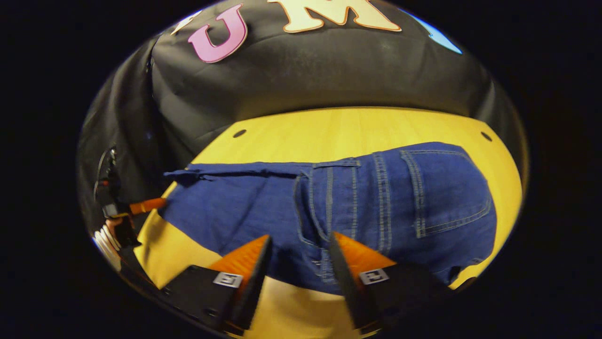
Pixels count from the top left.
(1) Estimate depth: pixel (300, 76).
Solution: approx. 15.2 in
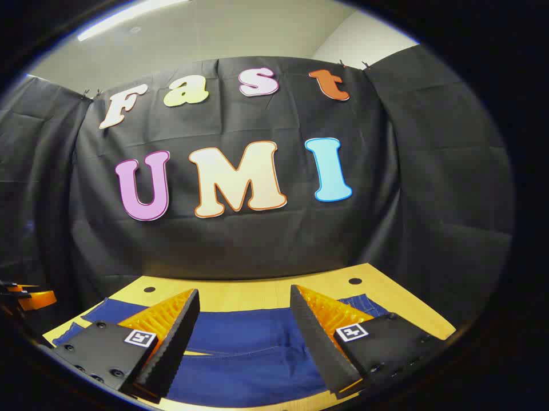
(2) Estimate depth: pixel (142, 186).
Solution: approx. 24.9 in
